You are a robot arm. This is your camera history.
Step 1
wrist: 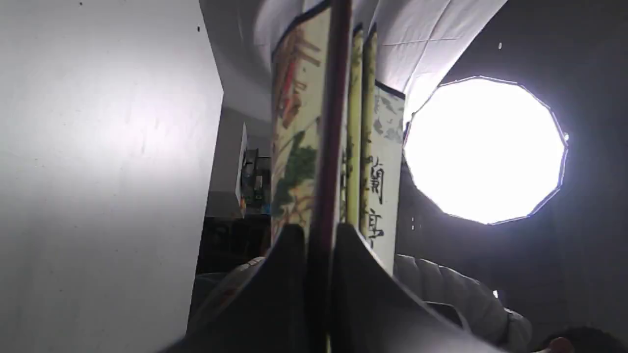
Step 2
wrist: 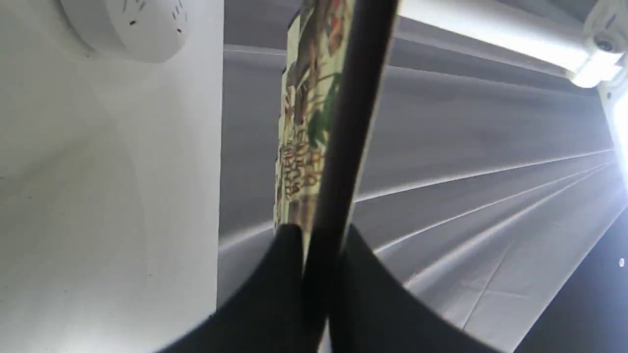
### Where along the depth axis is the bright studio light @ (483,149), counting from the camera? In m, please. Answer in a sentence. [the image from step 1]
Along the camera's viewing axis, the bright studio light @ (483,149) is 2.89m out.

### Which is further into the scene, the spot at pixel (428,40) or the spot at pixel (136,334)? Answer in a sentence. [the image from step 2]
Comparing how far the spot at pixel (428,40) and the spot at pixel (136,334) are from the camera, the farther is the spot at pixel (428,40).

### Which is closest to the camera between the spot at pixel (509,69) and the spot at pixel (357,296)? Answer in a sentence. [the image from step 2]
Comparing the spot at pixel (509,69) and the spot at pixel (357,296), the smaller distance from the camera belongs to the spot at pixel (357,296).

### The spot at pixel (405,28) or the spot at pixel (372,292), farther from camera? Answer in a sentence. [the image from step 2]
Between the spot at pixel (405,28) and the spot at pixel (372,292), the one lying at greater depth is the spot at pixel (405,28).

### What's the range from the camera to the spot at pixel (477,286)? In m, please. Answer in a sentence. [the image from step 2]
The picture puts the spot at pixel (477,286) at a depth of 1.63m.

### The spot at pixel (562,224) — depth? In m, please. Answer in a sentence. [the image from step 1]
Seen from the camera, the spot at pixel (562,224) lies at a depth of 3.62m.

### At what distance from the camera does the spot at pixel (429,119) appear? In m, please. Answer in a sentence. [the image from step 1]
The z-distance from the camera to the spot at pixel (429,119) is 2.93m.

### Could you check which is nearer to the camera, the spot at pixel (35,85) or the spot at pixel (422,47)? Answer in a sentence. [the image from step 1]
From the camera's viewpoint, the closer of the spot at pixel (35,85) and the spot at pixel (422,47) is the spot at pixel (35,85).

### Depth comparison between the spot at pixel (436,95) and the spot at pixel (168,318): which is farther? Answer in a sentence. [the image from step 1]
Out of the spot at pixel (436,95) and the spot at pixel (168,318), the one further from the camera is the spot at pixel (436,95).

